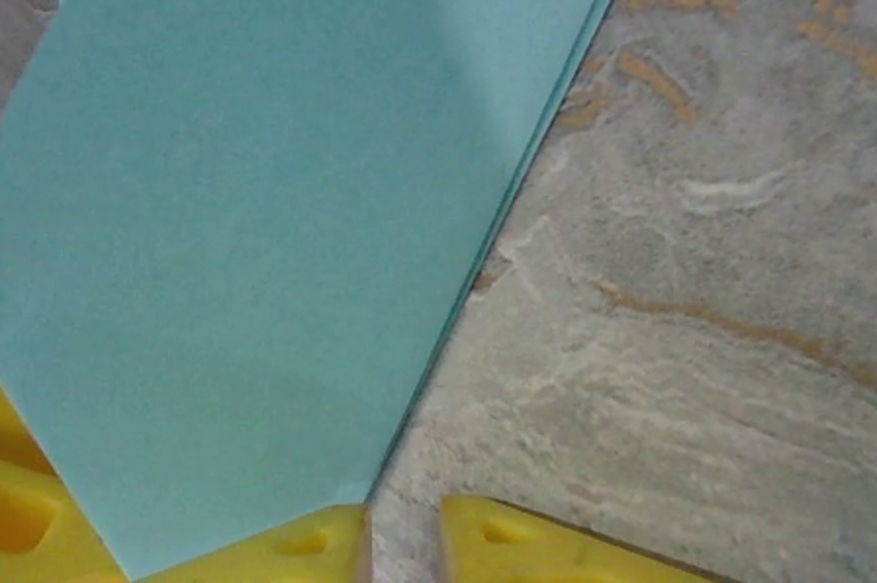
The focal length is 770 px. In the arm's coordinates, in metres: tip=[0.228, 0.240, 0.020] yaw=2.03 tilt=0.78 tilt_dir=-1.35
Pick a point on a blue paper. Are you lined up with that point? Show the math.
Blue paper: at (210, 251)
Where the gripper would land if lowered straight down: (441, 513)
Error right in the image ≈ -0.030 m
Error up in the image ≈ 0.033 m
Image right, in the arm's axes = (cos(yaw), sin(yaw)) = (cos(2.03), sin(2.03)) = (-0.443, 0.896)
Image up, in the arm's axes = (-sin(yaw), cos(yaw)) = (-0.896, -0.443)
Move = error right · image right + error up · image up = -0.030 · (-0.443, 0.896) + 0.033 · (-0.896, -0.443) = (-0.016, -0.041) m
Target = tip + move = (0.228, 0.240) + (-0.016, -0.041) = (0.212, 0.199) m
Length of the move = √((-0.016)² + (-0.041)²) = 0.044 m
Lined up (within 0.02 m)? 0.044 ≥ 0.02, so no
